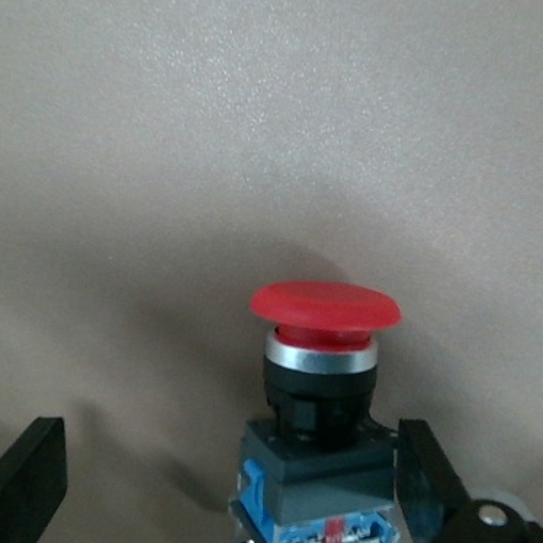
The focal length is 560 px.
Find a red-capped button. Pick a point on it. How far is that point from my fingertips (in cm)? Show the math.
Where the fingertips would meet: at (232, 431), depth ≈ 16.4 cm
Red-capped button: at (328, 317), depth ≈ 13.6 cm
Ahead = object depth - fingertip depth = 13.6 - 16.4 = -2.8 cm
Right of the fingertips ≈ 2.5 cm
Down from the fingertips ≈ -3.8 cm
Total distance = √(ahead² + right² + down²) = √((-2.8)² + 2.5² + (-3.8)²) = 5.3 cm
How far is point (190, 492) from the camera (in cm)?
16.9
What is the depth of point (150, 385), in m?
0.167
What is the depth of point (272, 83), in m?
0.161
